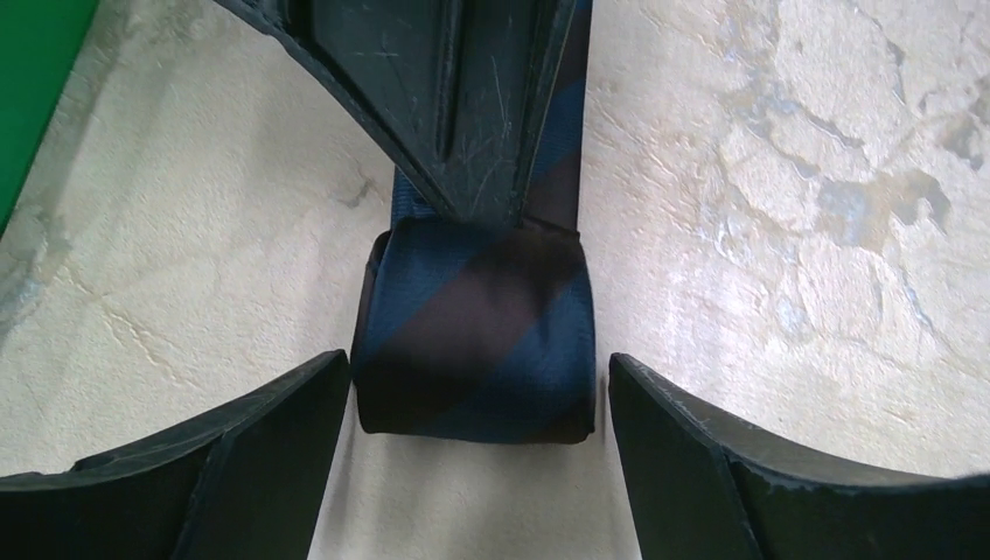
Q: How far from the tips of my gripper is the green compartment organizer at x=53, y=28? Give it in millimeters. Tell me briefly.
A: About 182 mm straight-line.
